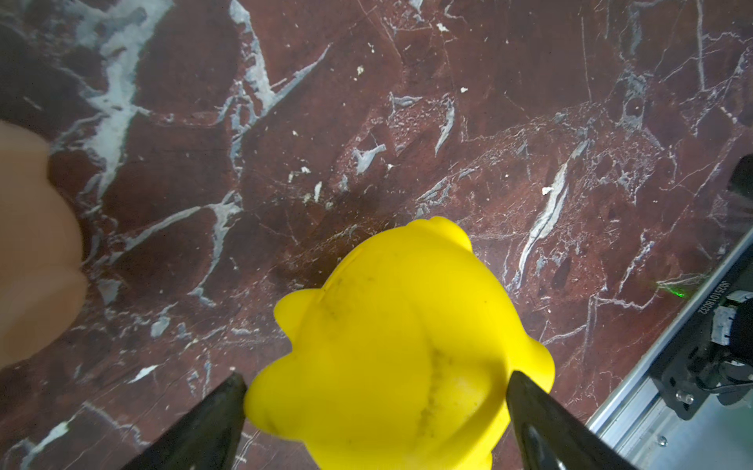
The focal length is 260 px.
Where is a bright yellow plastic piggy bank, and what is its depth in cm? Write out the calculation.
Location: (411, 341)
Opposite edges: (302, 441), (508, 298)
Apparent size = √((508 - 302)² + (441 - 298)²) = 251 px
Actual size ≈ 8.8 cm
Distance from the camera = focal length · actual size / apparent size = 260 · 8.8 / 251 = 9.1 cm
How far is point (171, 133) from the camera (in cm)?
14.8
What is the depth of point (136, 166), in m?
0.14
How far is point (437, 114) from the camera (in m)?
0.18
